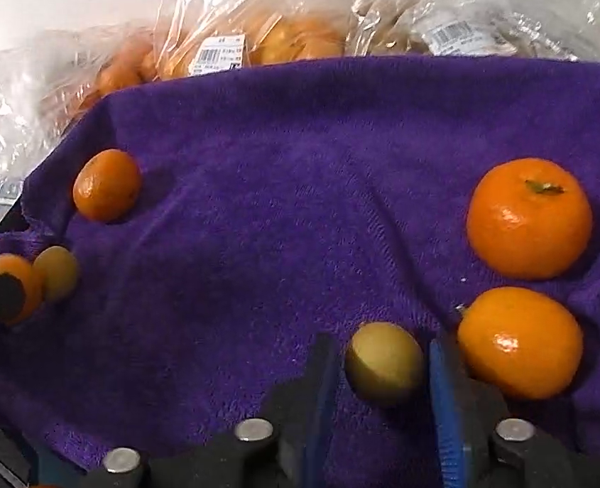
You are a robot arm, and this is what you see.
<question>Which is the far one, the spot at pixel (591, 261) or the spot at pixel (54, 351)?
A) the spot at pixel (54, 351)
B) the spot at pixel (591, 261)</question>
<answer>A</answer>
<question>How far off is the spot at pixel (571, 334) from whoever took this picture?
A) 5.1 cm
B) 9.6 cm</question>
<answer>B</answer>
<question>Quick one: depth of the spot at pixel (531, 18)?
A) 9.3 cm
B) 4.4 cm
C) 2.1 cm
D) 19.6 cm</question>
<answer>D</answer>
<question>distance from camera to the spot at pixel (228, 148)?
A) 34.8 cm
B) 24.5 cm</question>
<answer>B</answer>
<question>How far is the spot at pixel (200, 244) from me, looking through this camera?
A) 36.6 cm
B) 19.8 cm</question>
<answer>B</answer>
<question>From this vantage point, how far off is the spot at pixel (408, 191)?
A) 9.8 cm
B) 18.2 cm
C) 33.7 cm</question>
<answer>B</answer>
